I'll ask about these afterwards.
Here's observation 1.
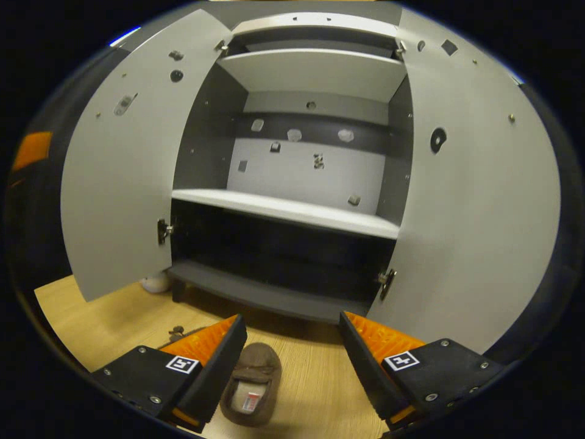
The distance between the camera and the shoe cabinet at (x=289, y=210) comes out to 33 cm.
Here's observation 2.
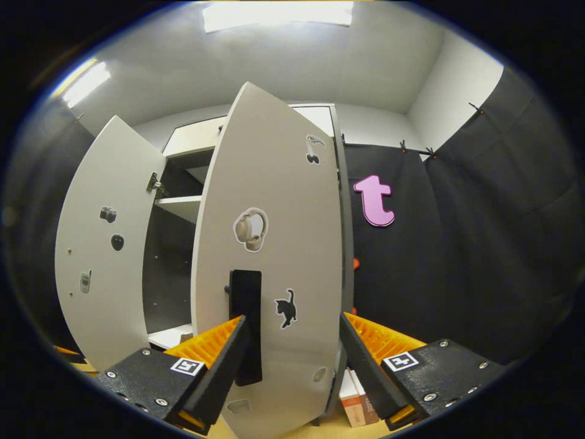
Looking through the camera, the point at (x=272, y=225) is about 24 cm away.
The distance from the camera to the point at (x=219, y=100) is 167 cm.
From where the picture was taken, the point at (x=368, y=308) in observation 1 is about 35 cm away.
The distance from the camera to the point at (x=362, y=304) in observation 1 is 36 cm.
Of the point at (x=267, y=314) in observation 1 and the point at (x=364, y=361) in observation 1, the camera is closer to the point at (x=364, y=361) in observation 1.
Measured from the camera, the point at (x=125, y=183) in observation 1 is 24 cm away.
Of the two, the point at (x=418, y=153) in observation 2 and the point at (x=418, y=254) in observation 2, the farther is the point at (x=418, y=153) in observation 2.
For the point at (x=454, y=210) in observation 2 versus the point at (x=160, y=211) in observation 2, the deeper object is the point at (x=454, y=210) in observation 2.
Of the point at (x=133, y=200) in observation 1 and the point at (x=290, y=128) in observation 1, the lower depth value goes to the point at (x=133, y=200) in observation 1.
